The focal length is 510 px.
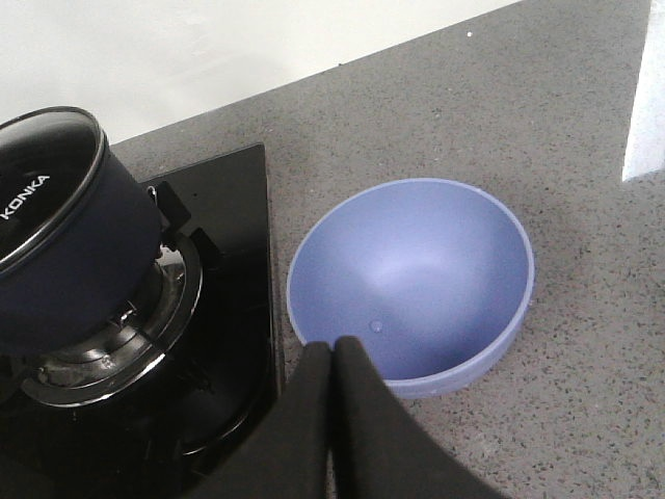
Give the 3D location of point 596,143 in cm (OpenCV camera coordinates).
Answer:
(21.3, -7.7, 42.0)

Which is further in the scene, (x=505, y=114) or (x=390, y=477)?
(x=505, y=114)

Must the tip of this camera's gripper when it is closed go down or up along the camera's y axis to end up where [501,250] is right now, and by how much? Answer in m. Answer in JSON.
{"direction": "up", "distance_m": 0.025}

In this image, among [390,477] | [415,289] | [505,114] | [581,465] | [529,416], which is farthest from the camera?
[505,114]

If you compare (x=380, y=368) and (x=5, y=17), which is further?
(x=5, y=17)

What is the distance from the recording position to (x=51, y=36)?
21.21 inches

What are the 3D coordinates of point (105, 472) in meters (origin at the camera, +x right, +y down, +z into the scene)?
(-0.161, 0.162, 0.357)

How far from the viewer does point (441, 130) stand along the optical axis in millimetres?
485

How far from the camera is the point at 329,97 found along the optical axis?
571 millimetres

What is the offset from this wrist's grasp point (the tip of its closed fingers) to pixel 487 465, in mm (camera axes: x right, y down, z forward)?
(86, 98, 178)

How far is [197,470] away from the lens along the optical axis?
338 millimetres

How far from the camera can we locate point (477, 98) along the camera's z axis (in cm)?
49.9

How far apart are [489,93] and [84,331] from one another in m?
0.409

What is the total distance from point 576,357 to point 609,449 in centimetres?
5.6

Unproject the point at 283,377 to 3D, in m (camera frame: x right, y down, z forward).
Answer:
(-0.039, 0.101, 0.371)

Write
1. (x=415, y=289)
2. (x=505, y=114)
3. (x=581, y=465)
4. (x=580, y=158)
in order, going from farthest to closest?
(x=505, y=114)
(x=580, y=158)
(x=415, y=289)
(x=581, y=465)

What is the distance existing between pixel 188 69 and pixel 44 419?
390 mm

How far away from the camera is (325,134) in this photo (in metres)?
0.533

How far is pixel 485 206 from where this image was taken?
1.069 ft

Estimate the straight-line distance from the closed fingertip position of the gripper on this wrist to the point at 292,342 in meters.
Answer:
0.275

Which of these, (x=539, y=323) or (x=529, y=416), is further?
(x=539, y=323)

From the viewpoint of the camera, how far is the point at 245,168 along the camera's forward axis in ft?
1.727

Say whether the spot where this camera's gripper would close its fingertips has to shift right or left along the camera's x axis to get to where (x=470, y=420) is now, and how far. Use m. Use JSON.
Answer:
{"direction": "right", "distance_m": 0.081}

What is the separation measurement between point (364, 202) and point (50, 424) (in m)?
0.297

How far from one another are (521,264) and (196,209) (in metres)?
0.330

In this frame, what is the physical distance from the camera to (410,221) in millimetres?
372

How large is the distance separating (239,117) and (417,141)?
226 mm
